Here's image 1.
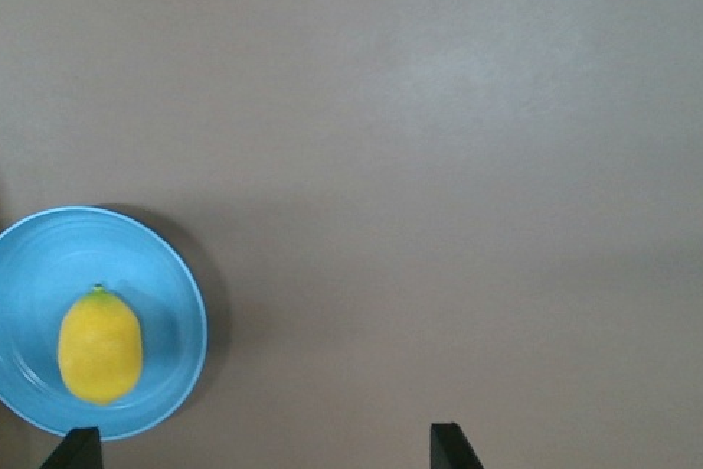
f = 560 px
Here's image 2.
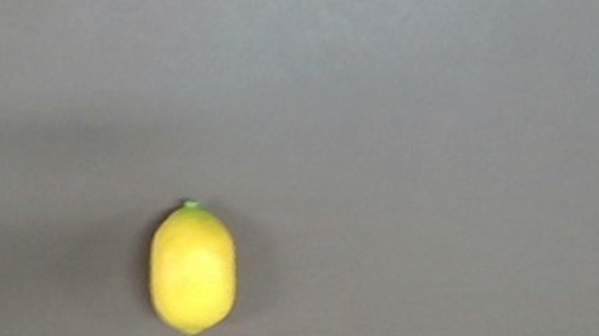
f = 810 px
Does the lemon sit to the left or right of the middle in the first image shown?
left
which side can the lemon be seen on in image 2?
left
